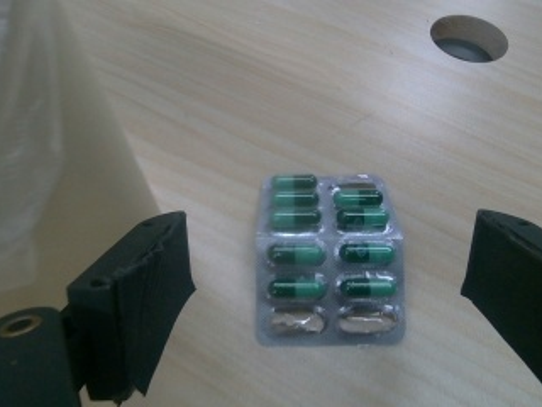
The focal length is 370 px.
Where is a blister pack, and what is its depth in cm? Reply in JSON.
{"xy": [327, 234], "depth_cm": 14.8}
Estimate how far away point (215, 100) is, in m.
0.205
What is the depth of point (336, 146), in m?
0.190
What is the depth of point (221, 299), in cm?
14.9
